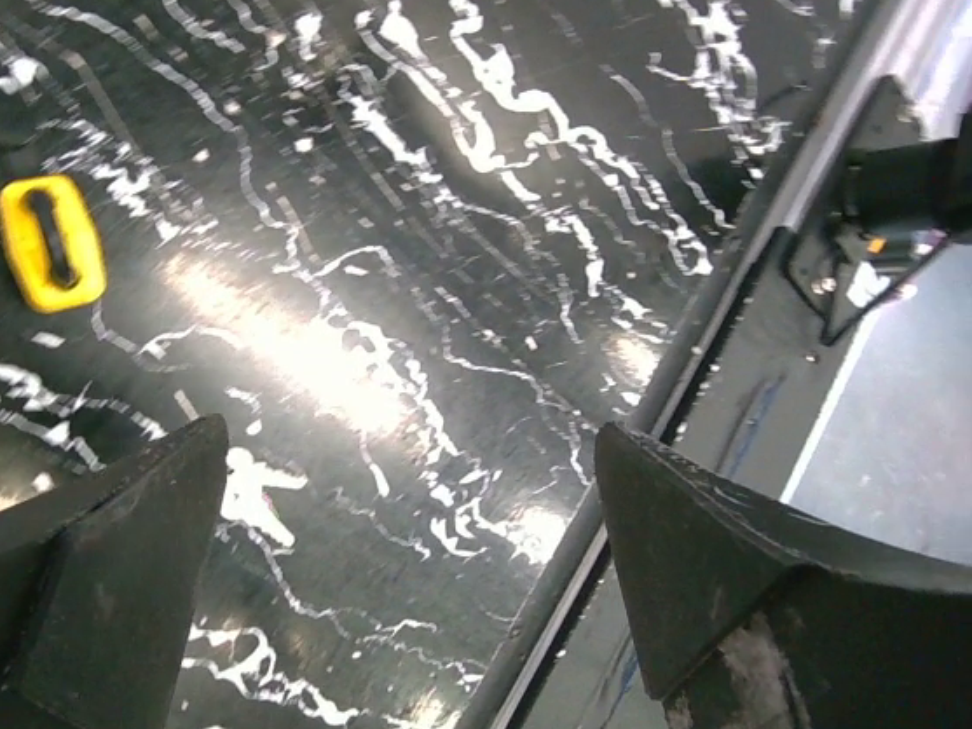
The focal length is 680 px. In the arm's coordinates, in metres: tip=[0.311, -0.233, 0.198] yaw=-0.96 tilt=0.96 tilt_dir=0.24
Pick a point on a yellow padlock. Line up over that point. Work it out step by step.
Yellow padlock: pixel (49, 234)
Spot straight below the gripper: (228, 390)
Gap right in the picture: about -0.074 m
Gap up in the picture: about 0.064 m
Picture right, in the arm's axes = (cos(yaw), sin(yaw)) = (cos(-0.96), sin(-0.96)) = (0.574, -0.819)
Picture up, in the arm's axes = (-sin(yaw), cos(yaw)) = (0.819, 0.574)
Move = gap right * picture right + gap up * picture up = -0.074 * (0.574, -0.819) + 0.064 * (0.819, 0.574) = (0.010, 0.097) m
Target = tip + move = (0.311, -0.233) + (0.010, 0.097) = (0.321, -0.136) m
Length of the move = sqrt(0.010^2 + 0.097^2) = 0.098 m
Lined up before moving (within 0.02 m)? 0.098 >= 0.02, so no
